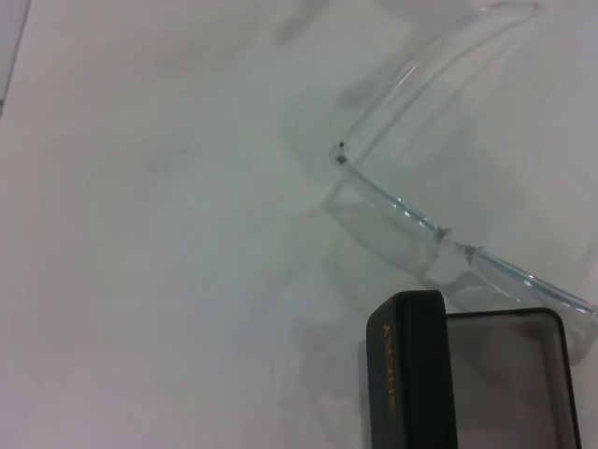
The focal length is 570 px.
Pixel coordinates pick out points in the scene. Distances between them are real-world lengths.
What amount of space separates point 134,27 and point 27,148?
11.8cm

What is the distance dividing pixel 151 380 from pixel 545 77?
0.957ft

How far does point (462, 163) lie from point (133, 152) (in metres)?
0.214

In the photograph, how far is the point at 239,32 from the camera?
38.9 cm

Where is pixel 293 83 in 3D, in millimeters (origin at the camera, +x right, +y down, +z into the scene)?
(1, -91, 361)

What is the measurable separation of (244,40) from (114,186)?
5.16 inches

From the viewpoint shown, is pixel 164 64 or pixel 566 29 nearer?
pixel 566 29

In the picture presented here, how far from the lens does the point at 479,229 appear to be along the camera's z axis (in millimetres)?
331

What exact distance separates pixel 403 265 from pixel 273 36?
173mm

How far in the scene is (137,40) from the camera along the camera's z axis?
41.8cm

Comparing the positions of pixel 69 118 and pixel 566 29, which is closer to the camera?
pixel 566 29

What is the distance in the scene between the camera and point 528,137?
1.087 ft

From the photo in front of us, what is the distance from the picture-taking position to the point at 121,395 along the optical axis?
13.44 inches

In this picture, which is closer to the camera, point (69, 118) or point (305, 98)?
point (305, 98)

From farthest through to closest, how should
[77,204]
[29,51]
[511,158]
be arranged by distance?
[29,51], [77,204], [511,158]

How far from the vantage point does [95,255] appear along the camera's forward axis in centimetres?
36.8

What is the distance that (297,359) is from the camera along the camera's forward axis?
12.95 inches

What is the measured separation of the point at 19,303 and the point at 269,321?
0.169 m

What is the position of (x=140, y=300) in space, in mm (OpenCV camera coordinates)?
(-93, 45, 350)

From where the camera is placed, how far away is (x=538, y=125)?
331 millimetres

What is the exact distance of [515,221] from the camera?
1.077ft

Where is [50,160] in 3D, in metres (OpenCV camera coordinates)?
(-0.171, -0.048, 0.407)

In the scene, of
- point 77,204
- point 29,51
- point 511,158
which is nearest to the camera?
point 511,158
